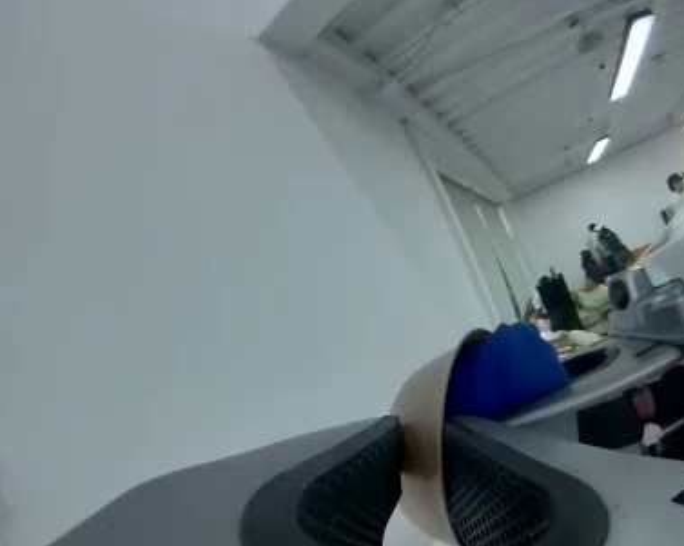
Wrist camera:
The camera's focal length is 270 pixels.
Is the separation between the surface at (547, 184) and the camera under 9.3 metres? Yes.
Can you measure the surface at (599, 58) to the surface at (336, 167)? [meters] 2.81 metres.
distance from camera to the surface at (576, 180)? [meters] 3.95 metres.
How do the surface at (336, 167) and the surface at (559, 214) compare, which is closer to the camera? The surface at (336, 167).
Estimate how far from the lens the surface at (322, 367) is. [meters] 0.63 metres.
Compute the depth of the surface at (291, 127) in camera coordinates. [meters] 0.88 metres.
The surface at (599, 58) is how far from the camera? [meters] 1.42 metres.
